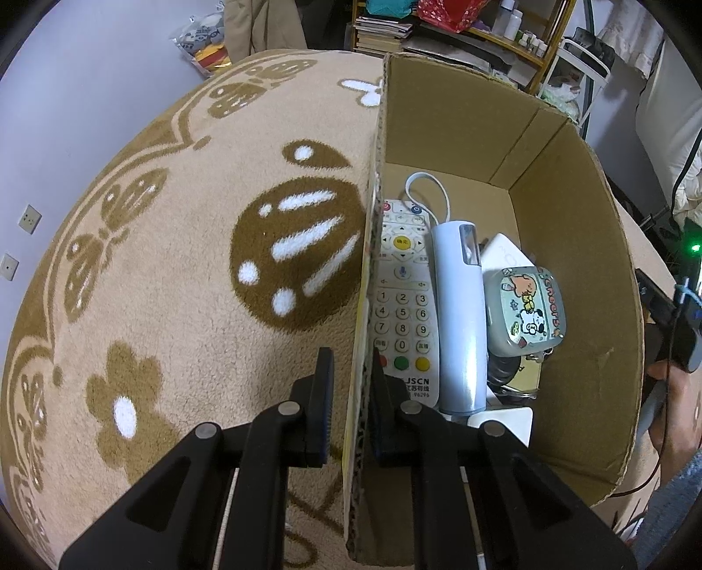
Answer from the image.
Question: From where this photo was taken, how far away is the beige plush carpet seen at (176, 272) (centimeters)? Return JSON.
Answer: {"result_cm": 18.3}

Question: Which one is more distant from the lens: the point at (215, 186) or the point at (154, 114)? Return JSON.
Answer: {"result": "point at (154, 114)"}

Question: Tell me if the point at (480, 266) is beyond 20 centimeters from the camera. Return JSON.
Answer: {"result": false}

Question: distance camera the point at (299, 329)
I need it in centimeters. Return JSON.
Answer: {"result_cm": 17.3}

